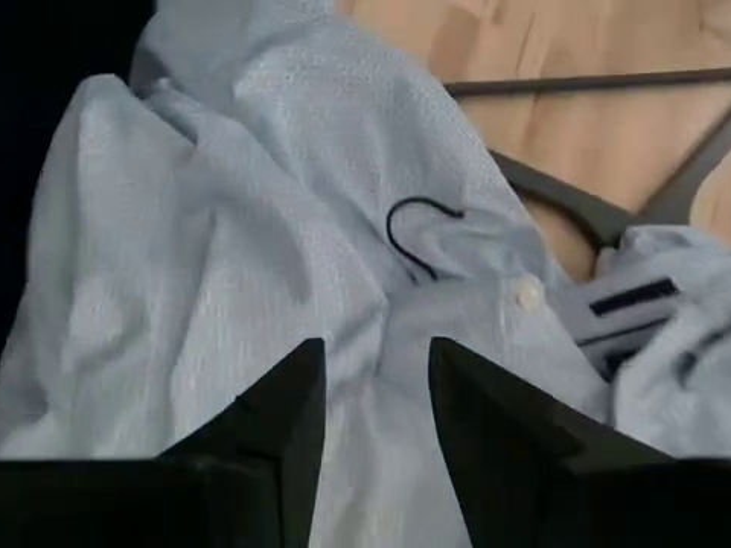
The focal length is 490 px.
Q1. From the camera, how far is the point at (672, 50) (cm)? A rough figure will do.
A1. 44 cm

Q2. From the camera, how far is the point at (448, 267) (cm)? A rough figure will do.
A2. 29 cm

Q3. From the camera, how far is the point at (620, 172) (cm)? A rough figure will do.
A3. 39 cm

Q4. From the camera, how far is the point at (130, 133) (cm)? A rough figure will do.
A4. 24 cm

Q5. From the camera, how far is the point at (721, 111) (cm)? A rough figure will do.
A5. 44 cm

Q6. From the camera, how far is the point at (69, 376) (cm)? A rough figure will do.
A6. 21 cm

